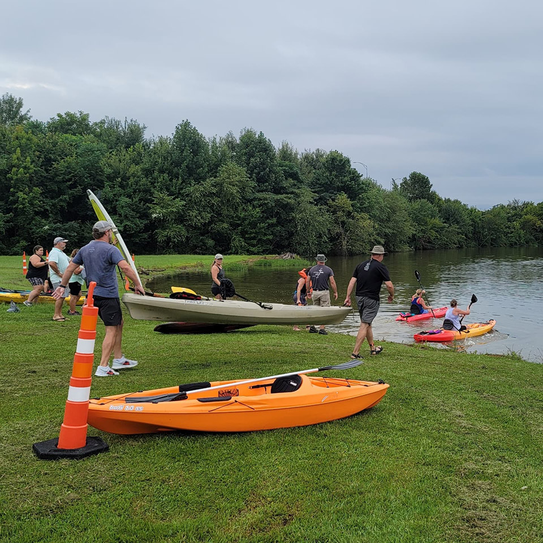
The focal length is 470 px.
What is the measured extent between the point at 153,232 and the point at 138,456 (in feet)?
146

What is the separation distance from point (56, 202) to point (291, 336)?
3543 centimetres

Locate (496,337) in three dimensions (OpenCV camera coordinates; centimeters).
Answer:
(676, 199, 1424)

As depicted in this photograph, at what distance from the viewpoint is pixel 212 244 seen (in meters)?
48.2

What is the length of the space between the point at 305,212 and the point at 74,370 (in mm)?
48149

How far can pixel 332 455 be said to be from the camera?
419 cm

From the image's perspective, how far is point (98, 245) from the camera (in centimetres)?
605

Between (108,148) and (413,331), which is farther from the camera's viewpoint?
(108,148)

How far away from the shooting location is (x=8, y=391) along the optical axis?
5504 mm

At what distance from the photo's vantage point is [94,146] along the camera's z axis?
43375 millimetres

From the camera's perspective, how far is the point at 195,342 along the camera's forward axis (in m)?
9.13

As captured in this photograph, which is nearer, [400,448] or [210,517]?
[210,517]

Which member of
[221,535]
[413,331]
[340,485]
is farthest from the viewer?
[413,331]

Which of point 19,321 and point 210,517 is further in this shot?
point 19,321

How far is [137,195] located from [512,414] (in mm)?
44602

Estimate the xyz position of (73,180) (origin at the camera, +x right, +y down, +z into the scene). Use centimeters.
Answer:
(-1760, -813, 4228)

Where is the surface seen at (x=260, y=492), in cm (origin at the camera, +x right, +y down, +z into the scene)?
(-8, 165, 354)

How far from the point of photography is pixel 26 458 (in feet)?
12.8

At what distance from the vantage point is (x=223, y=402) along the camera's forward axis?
4504 millimetres

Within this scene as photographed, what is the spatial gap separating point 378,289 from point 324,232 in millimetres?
44958

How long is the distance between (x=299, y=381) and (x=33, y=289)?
9.38 metres

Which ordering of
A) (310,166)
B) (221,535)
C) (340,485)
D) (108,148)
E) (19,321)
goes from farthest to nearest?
1. (310,166)
2. (108,148)
3. (19,321)
4. (340,485)
5. (221,535)

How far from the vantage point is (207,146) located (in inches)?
2068
